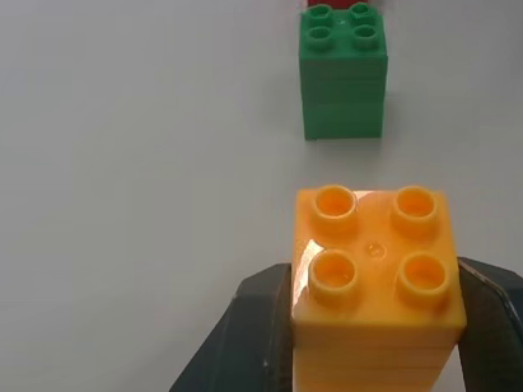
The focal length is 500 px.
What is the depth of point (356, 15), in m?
0.17
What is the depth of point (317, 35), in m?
0.17
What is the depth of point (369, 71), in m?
0.17
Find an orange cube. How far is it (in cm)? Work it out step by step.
Position in the image: (377, 306)
Edges: (293, 290), (460, 290)
Span in pixels = 460 − 293 = 167 px
True span ≈ 3.0 cm
Depth = focal length × true span / span in pixels = 500 × 3.0 / 167 = 9.0 cm
